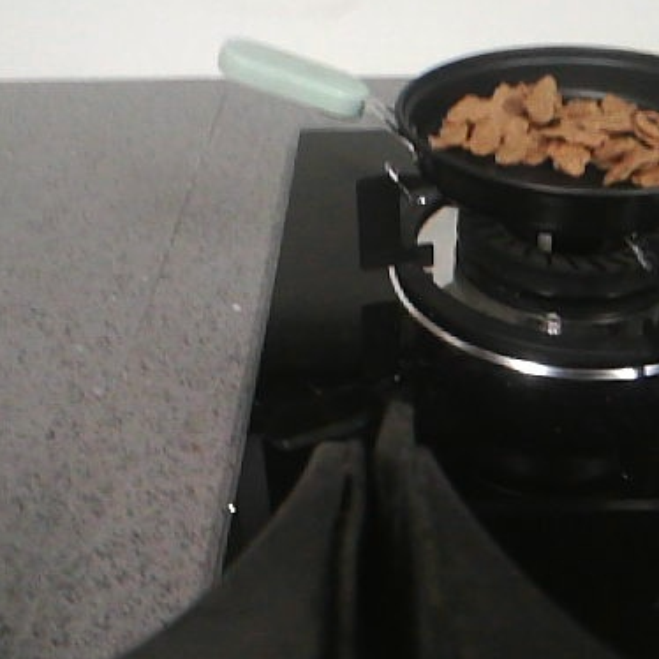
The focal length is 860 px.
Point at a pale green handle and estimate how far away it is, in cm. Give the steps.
Location: (258, 66)
Opposite edges: (221, 53), (366, 102)
Size in the image = √((366 − 221)² + (102 − 53)²) = 153 px
True size ≈ 6.3 cm
Depth = focal length × true size / size in the image = 860 × 6.3 / 153 = 35.4 cm
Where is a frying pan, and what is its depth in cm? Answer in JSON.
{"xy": [527, 198], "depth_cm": 33.1}
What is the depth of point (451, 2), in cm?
63.0
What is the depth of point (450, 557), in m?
0.088
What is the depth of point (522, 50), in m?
0.458
